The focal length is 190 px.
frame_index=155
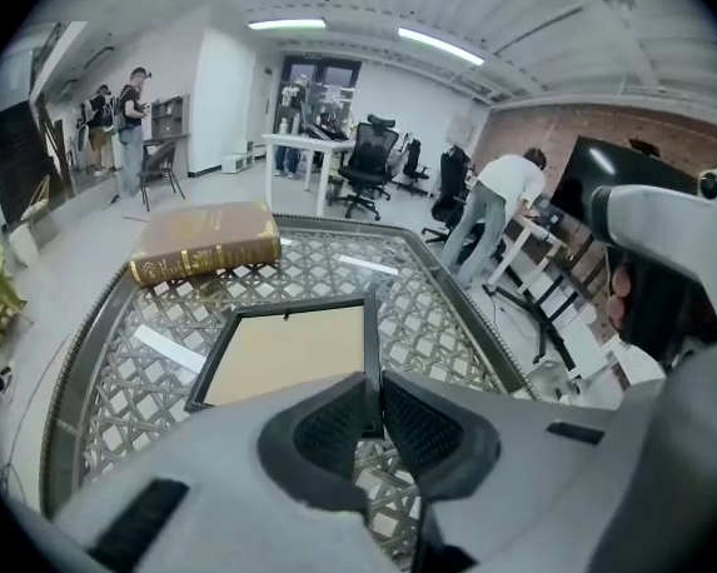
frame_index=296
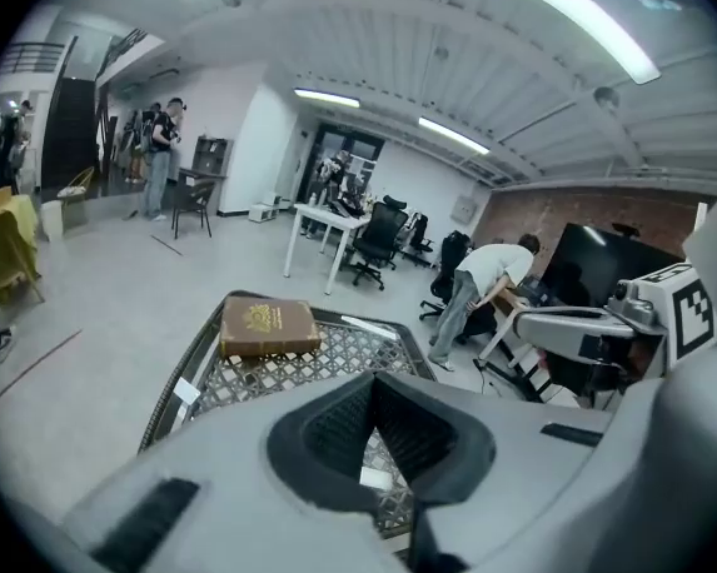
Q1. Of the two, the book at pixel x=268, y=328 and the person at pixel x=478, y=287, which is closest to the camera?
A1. The book is the nearer one.

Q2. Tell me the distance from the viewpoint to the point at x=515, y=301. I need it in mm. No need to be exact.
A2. Maybe 1506 mm.

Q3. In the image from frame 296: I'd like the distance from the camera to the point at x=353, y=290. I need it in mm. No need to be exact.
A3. 2211 mm, roughly.

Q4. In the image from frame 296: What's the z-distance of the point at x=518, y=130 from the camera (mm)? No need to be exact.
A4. Its depth is about 1635 mm.

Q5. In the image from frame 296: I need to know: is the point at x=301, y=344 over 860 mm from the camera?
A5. No

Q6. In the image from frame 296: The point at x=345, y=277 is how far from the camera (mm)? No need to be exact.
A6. 2444 mm, roughly.

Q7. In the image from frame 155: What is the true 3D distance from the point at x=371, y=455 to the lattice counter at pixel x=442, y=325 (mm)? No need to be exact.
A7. About 205 mm.

